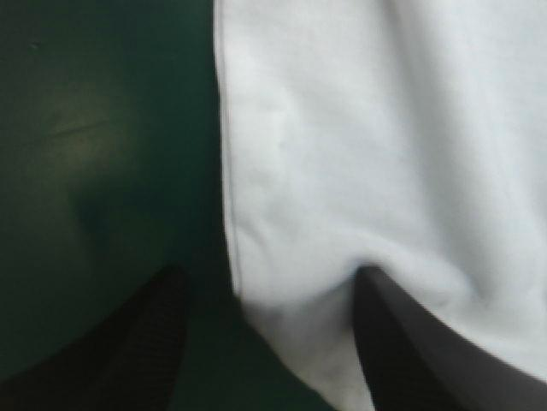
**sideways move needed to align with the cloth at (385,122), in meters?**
right by 0.028 meters

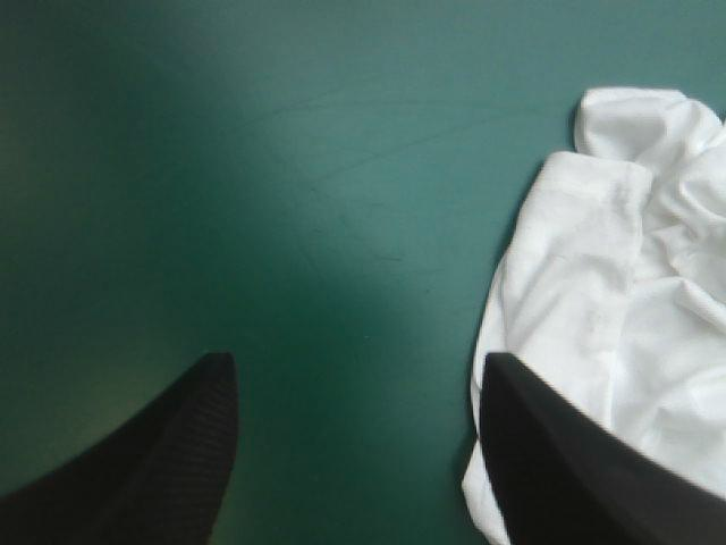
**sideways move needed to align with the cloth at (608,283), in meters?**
right by 0.137 meters

